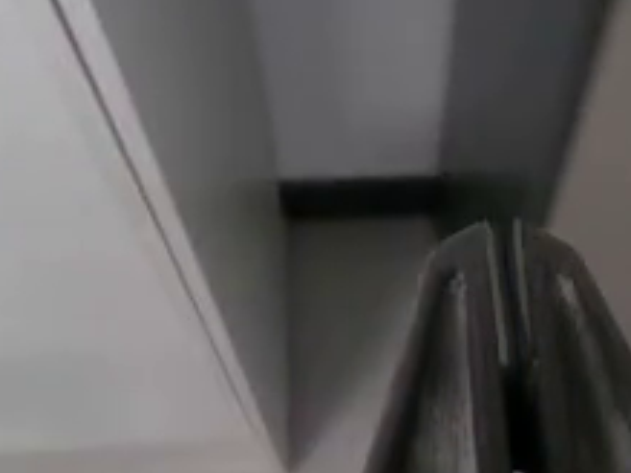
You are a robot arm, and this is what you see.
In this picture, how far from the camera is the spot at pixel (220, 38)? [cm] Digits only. 70.6
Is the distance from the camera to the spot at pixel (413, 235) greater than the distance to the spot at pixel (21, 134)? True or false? true
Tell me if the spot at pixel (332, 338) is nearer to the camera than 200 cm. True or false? true
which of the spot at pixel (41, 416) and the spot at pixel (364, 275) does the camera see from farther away spot at pixel (364, 275)
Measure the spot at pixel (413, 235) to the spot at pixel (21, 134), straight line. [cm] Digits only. 65.7
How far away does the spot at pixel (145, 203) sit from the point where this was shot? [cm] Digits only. 53.4
